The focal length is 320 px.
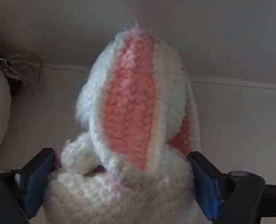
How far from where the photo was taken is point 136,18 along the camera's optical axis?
0.454 ft

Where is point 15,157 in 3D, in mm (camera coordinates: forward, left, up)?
(206, 83, -32)

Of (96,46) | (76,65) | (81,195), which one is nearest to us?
(81,195)

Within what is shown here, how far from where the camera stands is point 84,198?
4.15 inches

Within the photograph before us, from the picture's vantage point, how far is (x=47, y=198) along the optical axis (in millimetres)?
108

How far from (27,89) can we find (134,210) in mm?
141

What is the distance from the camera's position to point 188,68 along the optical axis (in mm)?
180

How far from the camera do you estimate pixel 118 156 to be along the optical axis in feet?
0.35

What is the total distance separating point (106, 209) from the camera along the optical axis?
104mm

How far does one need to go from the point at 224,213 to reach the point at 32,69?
0.17m

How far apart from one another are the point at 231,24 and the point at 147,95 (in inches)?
1.93

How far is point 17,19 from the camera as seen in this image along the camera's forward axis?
15.8cm

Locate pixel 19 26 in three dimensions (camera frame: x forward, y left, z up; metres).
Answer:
(0.165, 0.066, 0.047)

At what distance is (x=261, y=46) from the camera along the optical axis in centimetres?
14.0

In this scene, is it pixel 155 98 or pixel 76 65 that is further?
pixel 76 65

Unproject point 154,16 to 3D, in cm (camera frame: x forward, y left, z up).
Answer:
(13.5, -0.8, 4.1)

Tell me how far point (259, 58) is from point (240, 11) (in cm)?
4.1

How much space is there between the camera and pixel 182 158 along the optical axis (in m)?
0.12

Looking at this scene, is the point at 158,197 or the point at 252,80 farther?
the point at 252,80

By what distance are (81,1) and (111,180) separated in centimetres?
7.9

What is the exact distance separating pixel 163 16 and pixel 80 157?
0.225 ft

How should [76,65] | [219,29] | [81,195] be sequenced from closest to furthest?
[81,195] → [219,29] → [76,65]

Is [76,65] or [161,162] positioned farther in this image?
[76,65]
